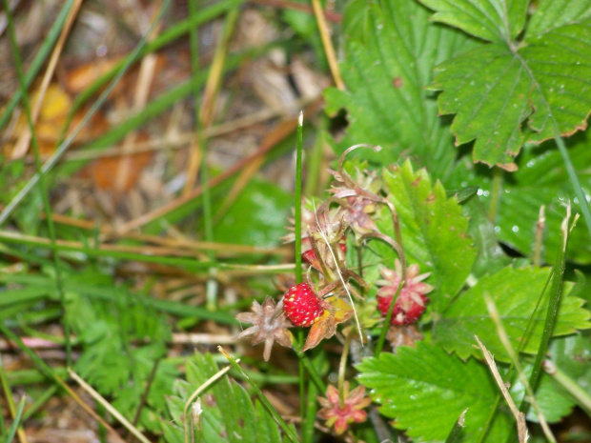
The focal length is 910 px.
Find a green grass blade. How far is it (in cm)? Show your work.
Location: (552, 310)
Edge pixels: (525, 412), (569, 207)
Span in the image = √((569 - 525)² + (412 - 207)²) = 210 px
Actual span ≈ 4.0 cm
Depth = focal length · actual span / span in the image = 910 · 4.0 / 210 = 17.3 cm
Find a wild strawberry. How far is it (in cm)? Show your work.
Location: (406, 295)
Edge pixels: (397, 259), (407, 324)
Span in the image = √((407 - 397)² + (324 - 259)²) = 66 px
Actual span ≈ 1.4 cm
Depth = focal length · actual span / span in the image = 910 · 1.4 / 66 = 19.3 cm
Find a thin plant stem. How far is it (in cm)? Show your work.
Location: (299, 256)
Edge pixels: (299, 113), (305, 436)
Span in the image = √((305 - 299)² + (436 - 113)²) = 323 px
Actual span ≈ 6.3 cm
Depth = focal length · actual span / span in the image = 910 · 6.3 / 323 = 17.7 cm
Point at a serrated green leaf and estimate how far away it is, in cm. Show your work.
Location: (431, 231)
Edge pixels: (402, 165), (456, 292)
Span in the image = √((456 - 402)² + (292 - 165)²) = 138 px
Actual span ≈ 3.0 cm
Depth = focal length · actual span / span in the image = 910 · 3.0 / 138 = 19.8 cm
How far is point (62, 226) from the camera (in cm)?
28.4
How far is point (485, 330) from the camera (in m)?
0.19
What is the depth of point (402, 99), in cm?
22.1
